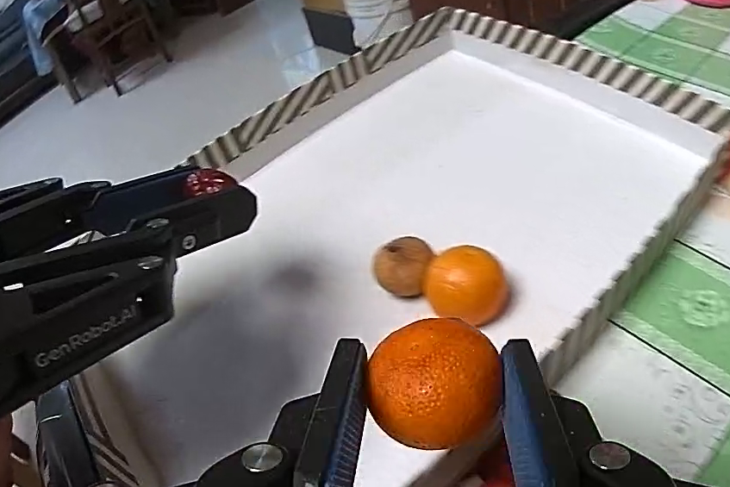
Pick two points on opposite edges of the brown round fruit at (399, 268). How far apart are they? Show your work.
True span ≈ 2.7 cm
Edges: (391, 293), (410, 236)
Span in pixels = √((410 − 391)² + (293 − 236)²) = 60 px
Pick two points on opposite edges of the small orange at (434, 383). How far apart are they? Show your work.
True span ≈ 2.9 cm
Edges: (434, 318), (434, 449)
Span in pixels = 449 − 318 = 131 px
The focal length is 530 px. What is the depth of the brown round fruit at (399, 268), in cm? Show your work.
Distance = focal length × true span ÷ span in pixels = 530 × 2.7 ÷ 60 = 23.9 cm
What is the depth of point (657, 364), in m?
0.197
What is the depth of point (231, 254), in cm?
28.2
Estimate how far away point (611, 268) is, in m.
0.235
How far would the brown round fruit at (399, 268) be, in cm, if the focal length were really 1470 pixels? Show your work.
Distance = focal length × true span ÷ span in pixels = 1470 × 2.7 ÷ 60 = 66.2 cm
